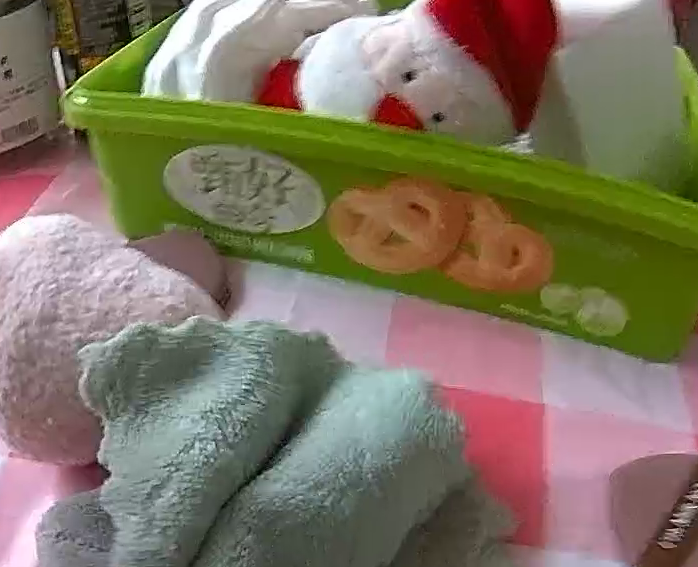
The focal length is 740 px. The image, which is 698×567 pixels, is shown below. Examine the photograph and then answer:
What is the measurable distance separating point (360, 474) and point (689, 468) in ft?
0.43

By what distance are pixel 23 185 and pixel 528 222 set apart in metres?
0.23

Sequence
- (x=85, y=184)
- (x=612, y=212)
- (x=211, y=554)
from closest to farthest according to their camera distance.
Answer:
(x=211, y=554)
(x=612, y=212)
(x=85, y=184)

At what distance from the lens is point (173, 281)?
194 millimetres

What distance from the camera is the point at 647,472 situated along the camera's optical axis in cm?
21.1

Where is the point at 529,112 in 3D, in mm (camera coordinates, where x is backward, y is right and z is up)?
(-250, 63, 60)

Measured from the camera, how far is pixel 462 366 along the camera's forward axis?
0.808 ft

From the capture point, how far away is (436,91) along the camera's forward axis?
0.23 meters

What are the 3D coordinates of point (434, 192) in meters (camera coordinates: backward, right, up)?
(-0.245, 0.029, 0.030)

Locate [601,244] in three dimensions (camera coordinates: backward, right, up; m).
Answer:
(-0.236, 0.083, 0.016)

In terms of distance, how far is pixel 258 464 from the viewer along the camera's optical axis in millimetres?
134

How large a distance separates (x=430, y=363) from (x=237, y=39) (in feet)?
0.45

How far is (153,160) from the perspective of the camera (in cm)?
26.7

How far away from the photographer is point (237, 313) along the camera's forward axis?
0.850ft

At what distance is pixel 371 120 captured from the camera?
0.24 meters

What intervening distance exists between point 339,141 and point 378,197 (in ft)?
0.09

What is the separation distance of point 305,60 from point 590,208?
0.11 meters

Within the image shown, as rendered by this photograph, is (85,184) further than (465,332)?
Yes

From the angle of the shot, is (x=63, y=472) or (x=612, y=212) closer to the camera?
(x=63, y=472)

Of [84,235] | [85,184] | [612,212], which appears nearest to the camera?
[84,235]

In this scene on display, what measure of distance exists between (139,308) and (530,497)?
12.1 cm

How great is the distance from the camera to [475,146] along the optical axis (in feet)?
0.76

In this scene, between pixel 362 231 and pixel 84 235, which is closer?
pixel 84 235
